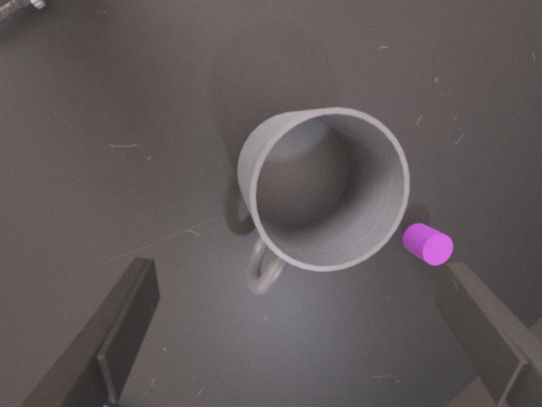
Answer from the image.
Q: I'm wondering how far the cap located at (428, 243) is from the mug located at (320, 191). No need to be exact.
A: Just about 93 millimetres.
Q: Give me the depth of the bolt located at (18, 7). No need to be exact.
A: It's roughly 199 millimetres from the lens.
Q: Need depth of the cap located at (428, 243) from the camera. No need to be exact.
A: Around 262 millimetres.
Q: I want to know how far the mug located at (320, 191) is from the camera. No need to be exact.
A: The camera is 263 millimetres from the mug located at (320, 191).
